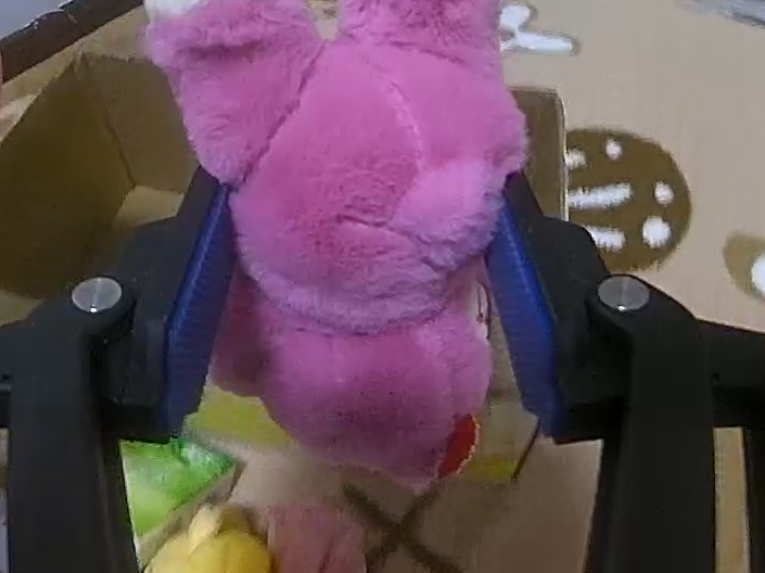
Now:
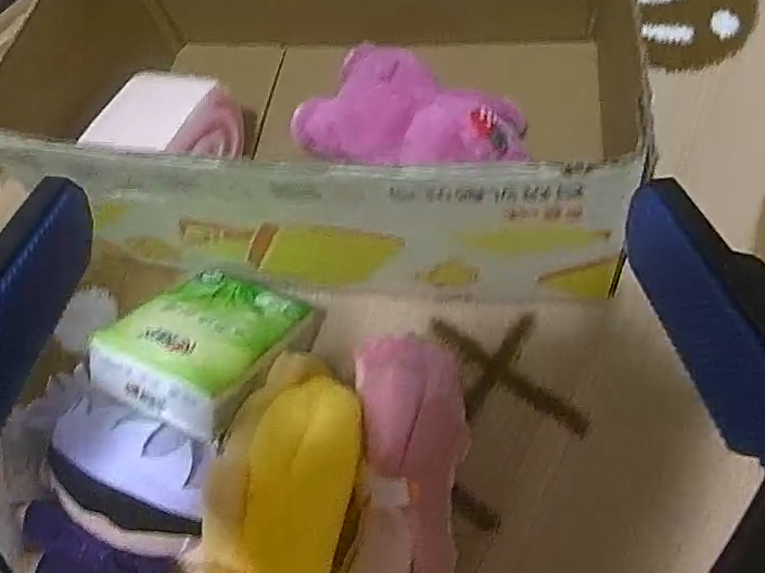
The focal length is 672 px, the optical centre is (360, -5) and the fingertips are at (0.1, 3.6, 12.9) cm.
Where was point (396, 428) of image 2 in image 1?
out of view
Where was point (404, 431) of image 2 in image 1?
out of view
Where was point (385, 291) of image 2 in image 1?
[303, 454]
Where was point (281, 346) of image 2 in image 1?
[203, 497]
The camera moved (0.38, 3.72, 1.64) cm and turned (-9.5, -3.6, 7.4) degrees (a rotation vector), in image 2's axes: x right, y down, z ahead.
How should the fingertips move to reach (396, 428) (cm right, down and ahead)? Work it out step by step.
Match in image 1: out of view, so can't triangulate
Depth by eye: about 18.2 cm
Right of the camera: about 1.1 cm
Down from the camera: about 13.8 cm
Offset = (right, down, depth) - fingertips = (1.1, 13.8, 18.2) - (0.1, 3.6, 12.9) = (1.0, 10.2, 5.3) cm
Would closing now pinch that exact spot? no
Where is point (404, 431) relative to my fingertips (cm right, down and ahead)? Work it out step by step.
Match in image 1: out of view, so can't triangulate
Depth by eye: about 18.1 cm
Right of the camera: about 1.4 cm
Down from the camera: about 13.9 cm
Offset = (right, down, depth) - fingertips = (1.4, 13.9, 18.1) - (0.1, 3.6, 12.9) = (1.3, 10.3, 5.2) cm
Would closing now pinch that exact spot? no
